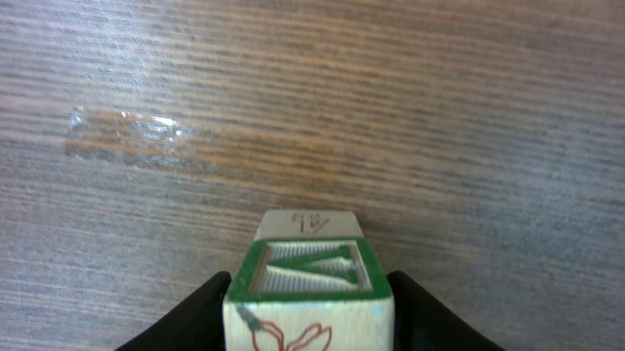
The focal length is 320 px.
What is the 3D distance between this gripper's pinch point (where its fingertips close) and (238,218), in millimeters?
37

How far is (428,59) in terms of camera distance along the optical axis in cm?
10.4

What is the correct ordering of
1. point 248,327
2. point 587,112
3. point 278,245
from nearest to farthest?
point 248,327 < point 278,245 < point 587,112

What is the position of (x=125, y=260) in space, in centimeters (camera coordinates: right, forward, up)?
(-7.0, 11.8, -3.2)

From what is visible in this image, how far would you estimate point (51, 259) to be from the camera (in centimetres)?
11.8

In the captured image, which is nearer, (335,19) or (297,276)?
(297,276)

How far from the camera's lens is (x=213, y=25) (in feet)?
0.336

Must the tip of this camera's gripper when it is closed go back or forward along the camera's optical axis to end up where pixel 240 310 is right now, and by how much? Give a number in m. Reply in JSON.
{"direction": "back", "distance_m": 0.032}

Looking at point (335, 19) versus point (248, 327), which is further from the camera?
point (335, 19)

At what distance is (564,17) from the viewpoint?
0.330 feet

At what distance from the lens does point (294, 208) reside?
113 millimetres

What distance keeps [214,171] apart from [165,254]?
38mm

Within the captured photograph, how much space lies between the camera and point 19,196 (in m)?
0.114

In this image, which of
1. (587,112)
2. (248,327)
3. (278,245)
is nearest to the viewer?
(248,327)

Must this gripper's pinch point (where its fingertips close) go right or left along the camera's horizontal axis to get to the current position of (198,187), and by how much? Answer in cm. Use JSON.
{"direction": "left", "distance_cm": 4.0}

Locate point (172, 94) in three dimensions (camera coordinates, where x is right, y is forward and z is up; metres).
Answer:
(-0.048, 0.106, 0.028)

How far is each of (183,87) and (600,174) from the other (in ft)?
0.483

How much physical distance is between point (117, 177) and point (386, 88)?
0.099 metres

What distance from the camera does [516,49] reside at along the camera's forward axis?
0.102m

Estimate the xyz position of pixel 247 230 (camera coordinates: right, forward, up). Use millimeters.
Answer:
(-24, 115, -20)

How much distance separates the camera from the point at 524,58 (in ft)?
0.338

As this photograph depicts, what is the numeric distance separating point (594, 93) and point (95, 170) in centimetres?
17.3

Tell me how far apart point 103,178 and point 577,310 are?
7.20 inches

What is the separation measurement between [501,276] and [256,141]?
103 mm

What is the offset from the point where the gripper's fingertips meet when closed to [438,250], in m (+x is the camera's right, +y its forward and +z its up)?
(0.047, 0.020, 0.007)

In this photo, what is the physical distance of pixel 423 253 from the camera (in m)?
0.116
